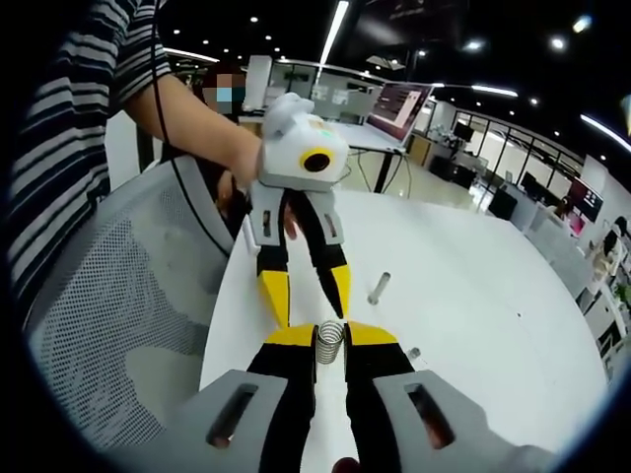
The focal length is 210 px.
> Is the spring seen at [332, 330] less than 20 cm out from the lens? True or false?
True
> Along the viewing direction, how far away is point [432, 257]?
Maybe 41.4 cm.
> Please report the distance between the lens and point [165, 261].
20.1 cm, roughly.
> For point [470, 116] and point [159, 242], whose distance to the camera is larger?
Farther: point [470, 116]
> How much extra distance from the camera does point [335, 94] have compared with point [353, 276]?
My estimate is 447.1 cm.
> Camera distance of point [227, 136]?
It's about 20.8 cm away.
